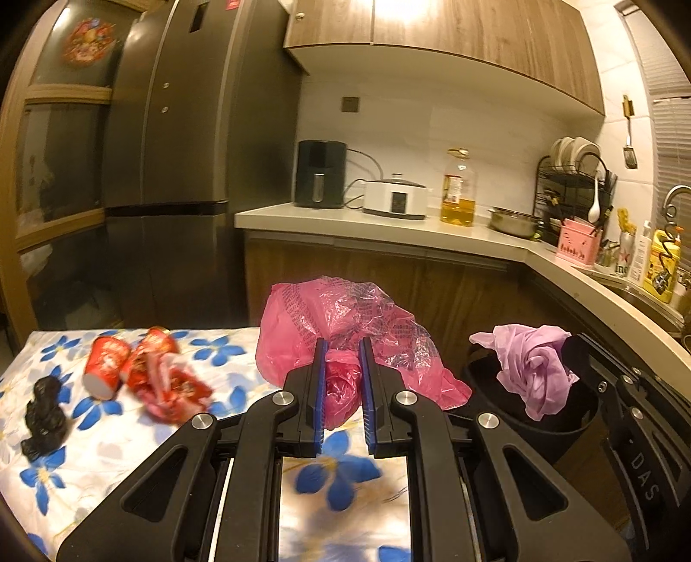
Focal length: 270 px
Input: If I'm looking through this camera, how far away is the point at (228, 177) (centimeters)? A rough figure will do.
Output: 77 cm
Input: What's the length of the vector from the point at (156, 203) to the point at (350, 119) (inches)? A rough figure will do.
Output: 39 in
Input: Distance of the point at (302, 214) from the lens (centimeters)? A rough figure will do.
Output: 91 cm
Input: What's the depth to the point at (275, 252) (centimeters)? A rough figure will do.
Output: 89 cm
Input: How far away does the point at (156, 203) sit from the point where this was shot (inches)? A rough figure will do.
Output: 29 in
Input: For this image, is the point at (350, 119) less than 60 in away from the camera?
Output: yep
